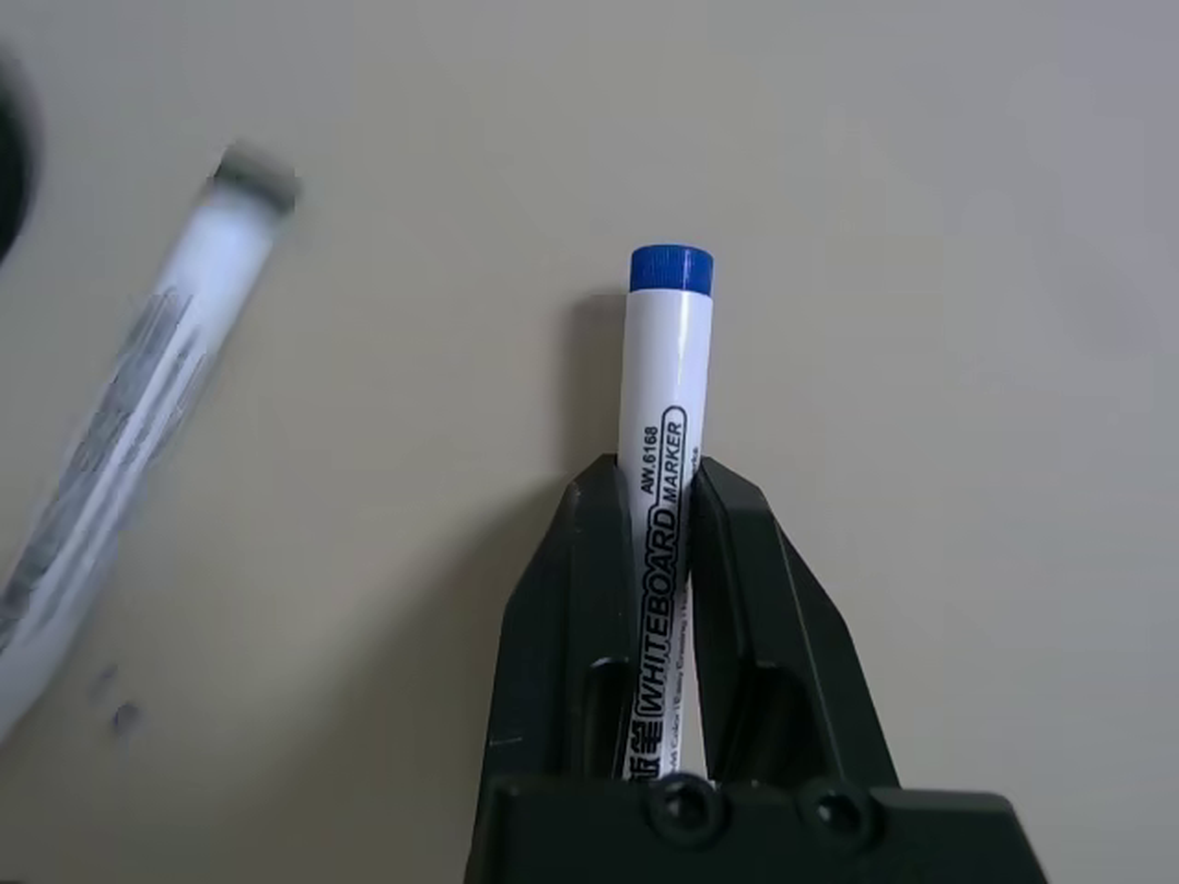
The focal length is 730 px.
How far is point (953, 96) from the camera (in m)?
0.14
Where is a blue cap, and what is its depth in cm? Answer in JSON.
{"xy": [682, 267], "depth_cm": 11.4}
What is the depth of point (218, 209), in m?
0.13
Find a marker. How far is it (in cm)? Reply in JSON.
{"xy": [218, 256], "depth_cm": 12.8}
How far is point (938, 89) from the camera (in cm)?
14.4
